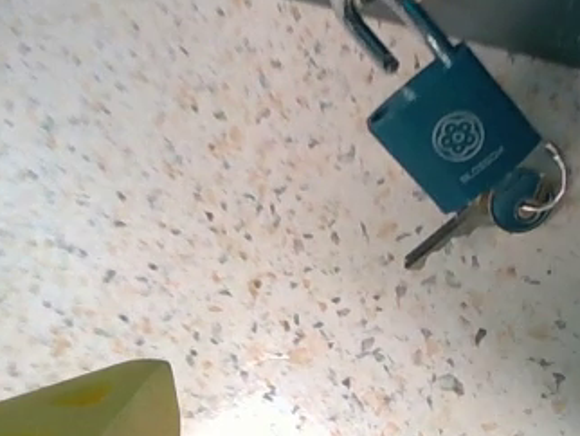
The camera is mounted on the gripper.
Determine whether the gripper fingers lie to the left or right of the padlock at 454,136 in image coordinates.
A. left
B. right
A.
Alignment check: must the key at 519,204 move left or right in the picture to be in line with the fixed gripper?
A. left
B. right
A.
If someone slid the key at 519,204 over to the padlock at 454,136, would it travel up or down in the frame?
A. up
B. down
A.
